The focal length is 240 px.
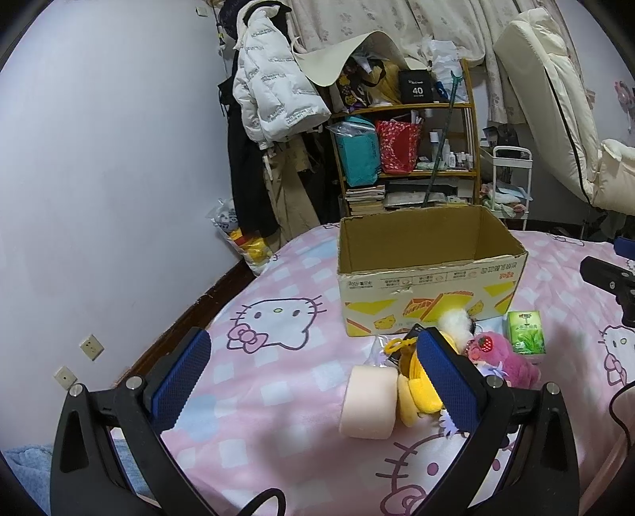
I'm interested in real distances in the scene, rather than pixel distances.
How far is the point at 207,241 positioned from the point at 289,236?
429 mm

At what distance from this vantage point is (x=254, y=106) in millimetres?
813

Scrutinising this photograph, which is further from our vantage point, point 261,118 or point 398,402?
point 261,118

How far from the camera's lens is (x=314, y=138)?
1209 mm

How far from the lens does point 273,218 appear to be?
1169 mm

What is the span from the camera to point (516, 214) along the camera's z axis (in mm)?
742

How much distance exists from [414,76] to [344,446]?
122.0 cm

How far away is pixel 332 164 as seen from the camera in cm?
123.0

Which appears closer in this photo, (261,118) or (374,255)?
(374,255)

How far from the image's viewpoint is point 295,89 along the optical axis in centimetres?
73.6

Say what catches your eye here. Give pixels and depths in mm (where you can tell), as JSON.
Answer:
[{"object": "pale peach roll", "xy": [370, 401], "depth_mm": 196}, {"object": "cluttered wooden shelf", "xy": [404, 159], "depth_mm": 999}, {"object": "green tissue pack", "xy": [525, 332]}, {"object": "pink plush bear", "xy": [503, 363], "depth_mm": 186}, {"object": "yellow plush", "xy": [416, 393], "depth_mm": 188}, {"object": "pink Hello Kitty bed", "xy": [278, 397], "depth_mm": 259}]

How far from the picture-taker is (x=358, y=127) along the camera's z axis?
3.148 ft

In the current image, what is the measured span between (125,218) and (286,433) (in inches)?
39.33

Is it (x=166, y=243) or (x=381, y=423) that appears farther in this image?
(x=166, y=243)

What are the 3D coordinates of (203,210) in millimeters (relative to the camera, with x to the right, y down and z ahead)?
(-550, -241, 1117)

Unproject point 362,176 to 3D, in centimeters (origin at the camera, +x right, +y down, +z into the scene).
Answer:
(22.4, -38.0, 107.5)

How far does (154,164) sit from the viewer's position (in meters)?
0.860

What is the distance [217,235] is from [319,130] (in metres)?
0.729
